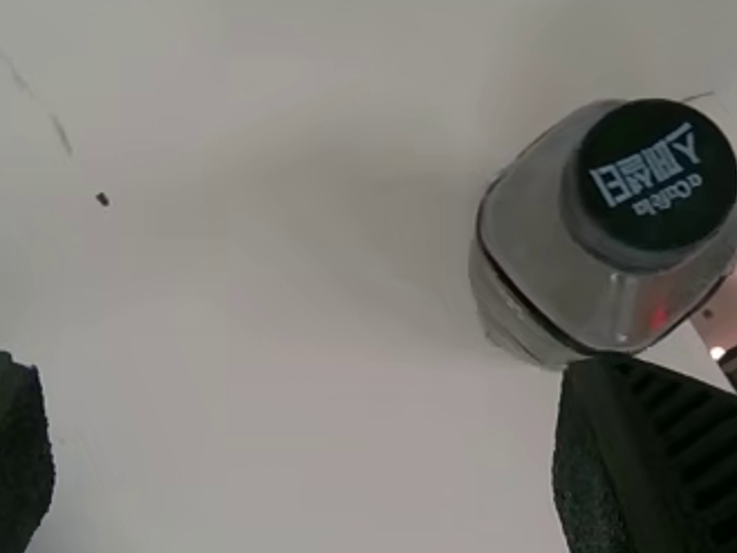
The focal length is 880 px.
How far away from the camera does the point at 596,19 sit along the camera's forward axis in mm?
384

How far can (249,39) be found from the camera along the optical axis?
39.1 centimetres

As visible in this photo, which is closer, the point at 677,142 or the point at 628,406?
the point at 628,406

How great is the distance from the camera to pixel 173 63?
15.38 inches

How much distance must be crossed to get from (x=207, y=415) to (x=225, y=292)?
0.172 feet

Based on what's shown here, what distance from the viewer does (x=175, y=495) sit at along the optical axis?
35.8 centimetres

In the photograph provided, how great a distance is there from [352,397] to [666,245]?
0.19 meters

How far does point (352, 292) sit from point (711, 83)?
17.8 cm

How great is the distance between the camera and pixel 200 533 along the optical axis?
355 mm

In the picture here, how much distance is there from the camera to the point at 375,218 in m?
0.37

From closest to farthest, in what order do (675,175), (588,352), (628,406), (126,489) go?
(628,406), (675,175), (588,352), (126,489)

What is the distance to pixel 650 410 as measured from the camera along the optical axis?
10.5cm

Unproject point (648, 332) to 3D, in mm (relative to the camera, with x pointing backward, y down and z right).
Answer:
(-238, 15, 76)

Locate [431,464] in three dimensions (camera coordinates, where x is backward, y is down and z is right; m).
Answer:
(-0.355, 0.077, 0.026)

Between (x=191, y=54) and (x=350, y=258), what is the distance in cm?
11.7

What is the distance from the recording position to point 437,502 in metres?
0.35

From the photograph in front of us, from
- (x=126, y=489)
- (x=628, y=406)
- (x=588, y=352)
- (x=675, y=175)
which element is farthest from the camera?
(x=126, y=489)

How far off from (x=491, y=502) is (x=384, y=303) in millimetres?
92

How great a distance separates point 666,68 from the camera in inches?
14.91

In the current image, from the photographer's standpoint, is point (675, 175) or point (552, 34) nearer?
point (675, 175)

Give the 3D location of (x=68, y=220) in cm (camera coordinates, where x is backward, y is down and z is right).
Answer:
(-38.1, -2.4, -13.1)

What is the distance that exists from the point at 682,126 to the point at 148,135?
0.816 ft

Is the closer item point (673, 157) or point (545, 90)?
point (673, 157)
